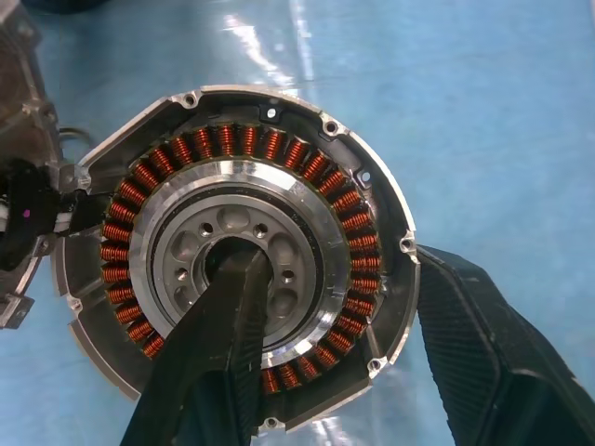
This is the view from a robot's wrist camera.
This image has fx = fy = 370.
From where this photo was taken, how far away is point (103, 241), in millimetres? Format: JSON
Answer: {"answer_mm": 99}
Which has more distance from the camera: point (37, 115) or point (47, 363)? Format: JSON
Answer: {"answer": "point (47, 363)"}
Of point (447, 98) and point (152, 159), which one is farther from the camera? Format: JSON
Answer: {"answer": "point (447, 98)"}
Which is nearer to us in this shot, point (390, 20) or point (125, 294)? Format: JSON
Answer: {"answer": "point (125, 294)"}
